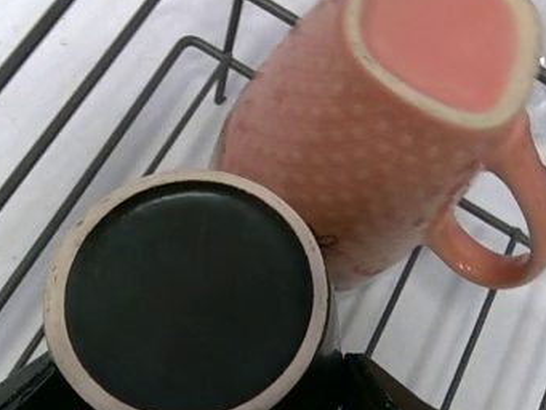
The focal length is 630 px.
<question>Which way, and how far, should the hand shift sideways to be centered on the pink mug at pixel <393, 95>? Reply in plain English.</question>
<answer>The horizontal offset in the image from the tool tip to the pink mug at pixel <393, 95> is 3.6 centimeters to the right.</answer>
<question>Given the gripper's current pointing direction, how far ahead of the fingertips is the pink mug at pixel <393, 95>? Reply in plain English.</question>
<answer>Measured along the approach axis, the fingertips are short of the pink mug at pixel <393, 95> by 2.6 centimeters.</answer>
